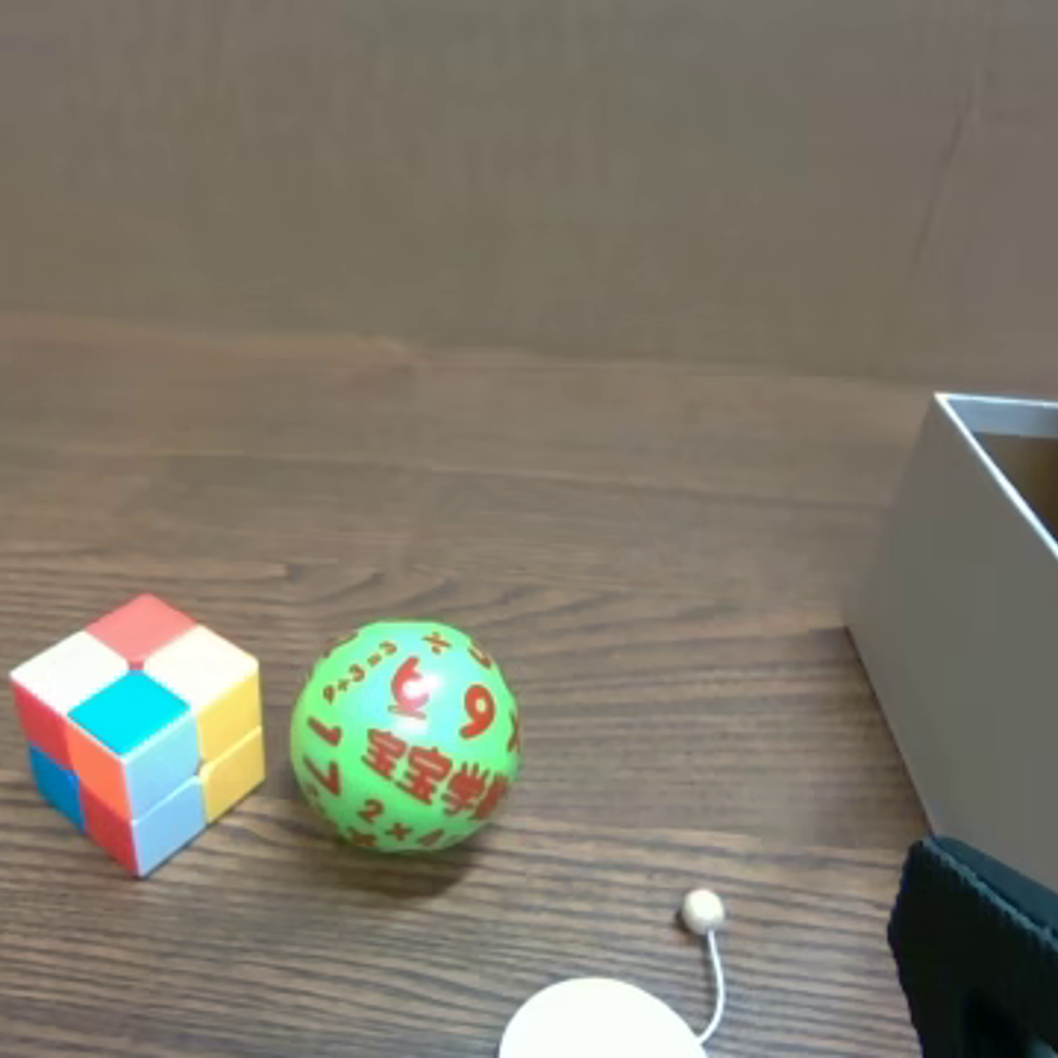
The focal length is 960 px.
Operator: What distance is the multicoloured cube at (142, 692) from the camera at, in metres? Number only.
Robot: 0.261
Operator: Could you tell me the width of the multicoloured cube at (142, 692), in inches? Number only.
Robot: 2.7
